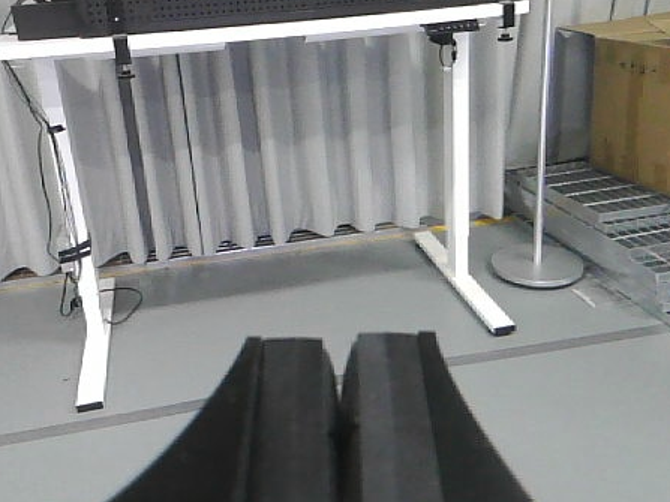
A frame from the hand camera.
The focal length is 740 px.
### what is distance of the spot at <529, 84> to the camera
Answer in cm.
264.2

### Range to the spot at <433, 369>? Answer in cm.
11.0

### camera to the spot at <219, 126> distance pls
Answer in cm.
230.6

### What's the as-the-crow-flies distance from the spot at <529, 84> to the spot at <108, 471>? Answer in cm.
191.2

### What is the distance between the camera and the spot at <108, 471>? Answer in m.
1.560

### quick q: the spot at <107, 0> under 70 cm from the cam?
nope

